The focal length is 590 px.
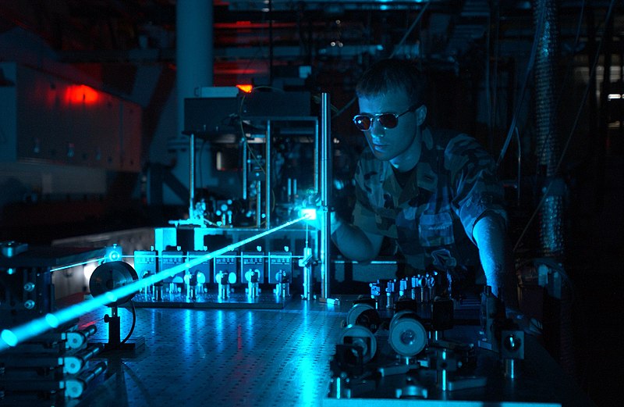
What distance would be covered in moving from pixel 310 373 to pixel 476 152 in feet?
4.66

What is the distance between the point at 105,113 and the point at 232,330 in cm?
582

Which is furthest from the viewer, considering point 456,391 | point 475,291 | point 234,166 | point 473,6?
point 234,166

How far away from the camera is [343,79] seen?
7.18 m

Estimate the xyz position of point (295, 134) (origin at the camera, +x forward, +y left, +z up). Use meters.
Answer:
(4.38, 0.12, 0.51)

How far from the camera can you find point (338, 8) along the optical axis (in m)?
5.39

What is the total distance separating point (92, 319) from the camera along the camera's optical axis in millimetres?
2096

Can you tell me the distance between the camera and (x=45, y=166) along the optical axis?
645 centimetres

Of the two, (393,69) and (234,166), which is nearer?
(393,69)

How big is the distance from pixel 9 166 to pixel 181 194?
171 cm

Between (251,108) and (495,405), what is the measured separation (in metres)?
2.39

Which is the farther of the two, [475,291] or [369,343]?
[475,291]

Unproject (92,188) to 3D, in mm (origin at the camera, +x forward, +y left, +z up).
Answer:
(7684, 2847, 192)

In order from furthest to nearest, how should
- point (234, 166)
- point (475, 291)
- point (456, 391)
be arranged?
point (234, 166) → point (475, 291) → point (456, 391)

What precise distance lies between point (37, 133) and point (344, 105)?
3.46m

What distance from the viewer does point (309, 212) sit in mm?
2605

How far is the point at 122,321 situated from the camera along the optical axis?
2047mm

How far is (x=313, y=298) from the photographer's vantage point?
2.52 m

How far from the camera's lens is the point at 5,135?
5250 millimetres

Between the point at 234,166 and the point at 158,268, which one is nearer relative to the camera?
the point at 158,268

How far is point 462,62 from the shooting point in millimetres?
5738

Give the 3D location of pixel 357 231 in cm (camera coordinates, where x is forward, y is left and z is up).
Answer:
(281, -22, -13)

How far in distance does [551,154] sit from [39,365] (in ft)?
11.5
